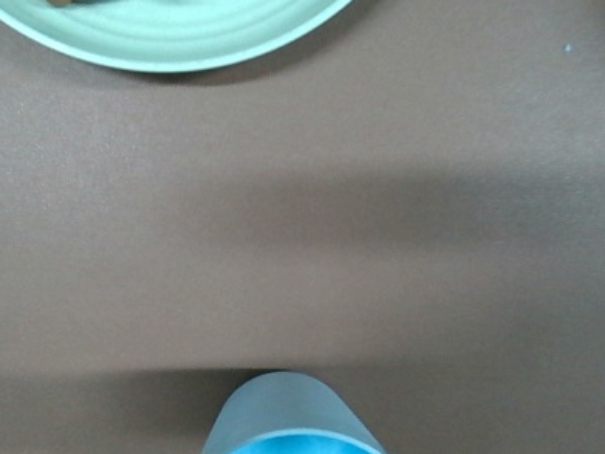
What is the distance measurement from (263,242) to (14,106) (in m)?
0.11

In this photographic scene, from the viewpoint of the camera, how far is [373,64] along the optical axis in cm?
24.3

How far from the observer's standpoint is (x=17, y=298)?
238 millimetres

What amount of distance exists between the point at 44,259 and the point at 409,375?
0.16 m

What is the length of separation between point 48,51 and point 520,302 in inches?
8.50

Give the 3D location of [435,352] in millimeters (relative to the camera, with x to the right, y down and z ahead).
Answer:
(56, 53, 257)

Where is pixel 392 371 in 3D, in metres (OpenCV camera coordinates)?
(0.038, 0.061, 0.256)

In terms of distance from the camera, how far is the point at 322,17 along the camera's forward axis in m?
0.21

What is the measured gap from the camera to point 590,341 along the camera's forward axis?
0.26 metres

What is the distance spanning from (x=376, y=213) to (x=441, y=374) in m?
0.07

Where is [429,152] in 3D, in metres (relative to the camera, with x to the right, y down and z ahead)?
(0.049, -0.029, 0.249)

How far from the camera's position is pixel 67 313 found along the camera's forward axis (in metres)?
0.24

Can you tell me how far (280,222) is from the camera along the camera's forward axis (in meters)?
0.24

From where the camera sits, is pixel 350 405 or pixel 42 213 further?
pixel 350 405

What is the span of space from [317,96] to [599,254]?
0.13m

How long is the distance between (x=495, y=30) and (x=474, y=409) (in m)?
0.15

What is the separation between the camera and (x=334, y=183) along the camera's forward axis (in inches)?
9.69

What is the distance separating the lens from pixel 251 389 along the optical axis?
0.23 m

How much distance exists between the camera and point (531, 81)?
25.0 centimetres
